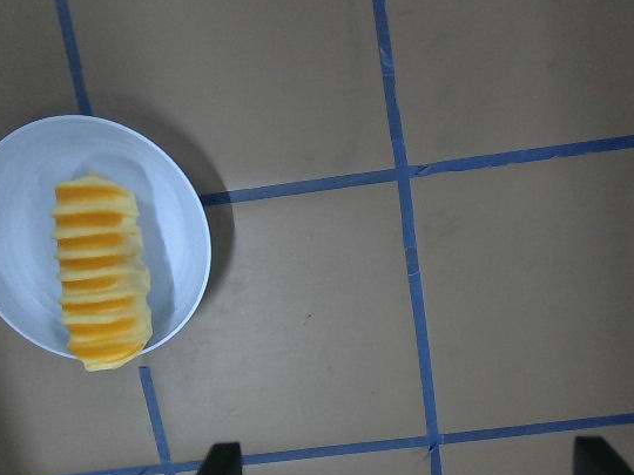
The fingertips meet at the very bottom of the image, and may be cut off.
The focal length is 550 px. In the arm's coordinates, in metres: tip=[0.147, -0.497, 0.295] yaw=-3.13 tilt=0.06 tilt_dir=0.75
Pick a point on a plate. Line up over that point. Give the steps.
Plate: pixel (52, 150)
Where the gripper would land: (394, 271)
Error right in the picture ~ -0.271 m
Error up in the picture ~ 0.105 m
Picture right, in the arm's axes = (cos(yaw), sin(yaw)) = (cos(-3.13), sin(-3.13)) = (-1.000, -0.012)
Picture up, in the arm's axes = (-sin(yaw), cos(yaw)) = (0.012, -1.000)
Move = error right * picture right + error up * picture up = -0.271 * (-1.000, -0.012) + 0.105 * (0.012, -1.000) = (0.272, -0.102) m
Goal = tip + move = (0.147, -0.497) + (0.272, -0.102) = (0.419, -0.599) m
Length of the move = sqrt(0.272**2 + (-0.102)**2) = 0.290 m
Lined up before moving (within 0.02 m)? 0.290 >= 0.02, so no
